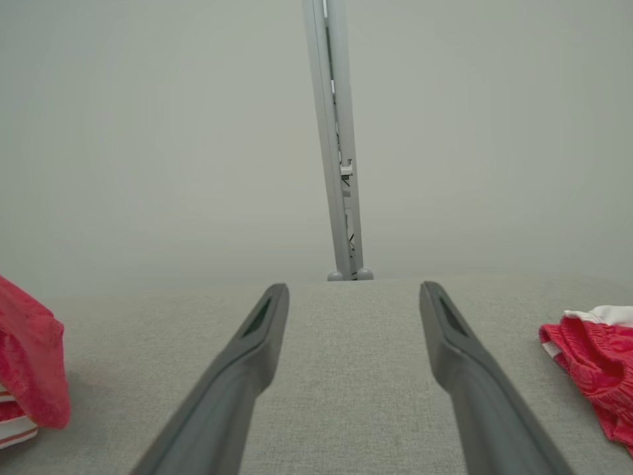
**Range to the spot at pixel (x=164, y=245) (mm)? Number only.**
844

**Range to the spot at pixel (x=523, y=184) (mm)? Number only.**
657

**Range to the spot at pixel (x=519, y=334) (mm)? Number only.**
316

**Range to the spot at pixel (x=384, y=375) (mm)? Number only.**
286

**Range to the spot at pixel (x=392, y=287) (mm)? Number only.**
457

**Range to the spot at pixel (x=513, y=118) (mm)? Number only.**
616

